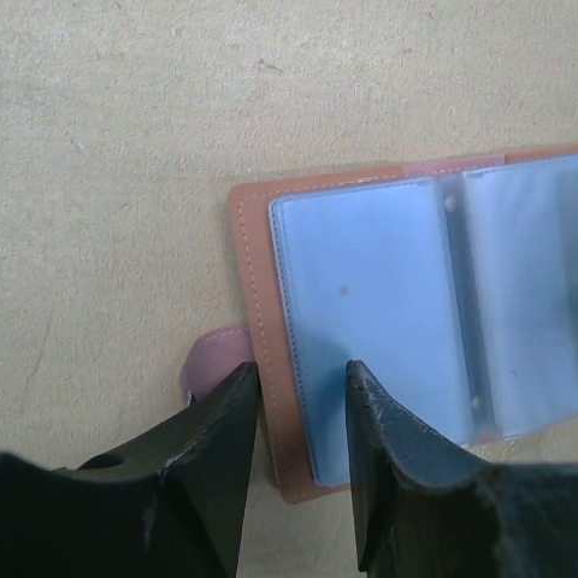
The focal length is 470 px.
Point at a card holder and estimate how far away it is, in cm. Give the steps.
Location: (461, 282)
Edges: (440, 177), (477, 440)
Apparent span = sqrt((477 - 440)**2 + (440 - 177)**2) = 266 px
Actual span ~ 9.3 cm
Depth = focal length * actual span / apparent span = 470 * 9.3 / 266 = 16.4 cm
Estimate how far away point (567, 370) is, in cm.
17.2
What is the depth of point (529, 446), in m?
0.185
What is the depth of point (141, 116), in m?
0.139
